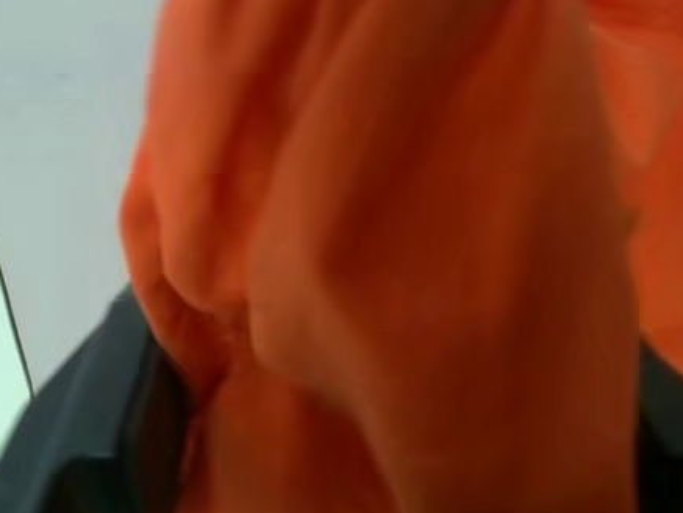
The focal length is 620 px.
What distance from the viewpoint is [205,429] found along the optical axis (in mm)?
78

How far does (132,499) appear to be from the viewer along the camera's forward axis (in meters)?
0.06

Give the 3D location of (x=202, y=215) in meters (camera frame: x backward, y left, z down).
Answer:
(-0.066, 0.015, -0.005)

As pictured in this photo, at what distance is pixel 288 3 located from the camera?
0.210 ft

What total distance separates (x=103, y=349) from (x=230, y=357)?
0.01 meters

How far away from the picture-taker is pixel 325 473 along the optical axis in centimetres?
7.4

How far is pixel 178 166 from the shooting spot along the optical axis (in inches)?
2.61

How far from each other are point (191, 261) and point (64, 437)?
0.02m

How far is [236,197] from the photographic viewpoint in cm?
6.6

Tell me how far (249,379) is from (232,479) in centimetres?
1.4

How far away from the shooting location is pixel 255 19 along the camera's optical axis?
0.06 meters

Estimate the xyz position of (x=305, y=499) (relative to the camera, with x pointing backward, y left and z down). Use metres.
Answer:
(-0.076, 0.004, 0.030)

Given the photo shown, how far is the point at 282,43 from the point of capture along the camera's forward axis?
6.5 centimetres

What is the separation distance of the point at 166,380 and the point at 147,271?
0.043 feet

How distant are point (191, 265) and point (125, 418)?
0.69 inches

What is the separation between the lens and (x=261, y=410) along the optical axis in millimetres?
75

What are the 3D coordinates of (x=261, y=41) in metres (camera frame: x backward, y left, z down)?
(-0.064, 0.008, -0.023)
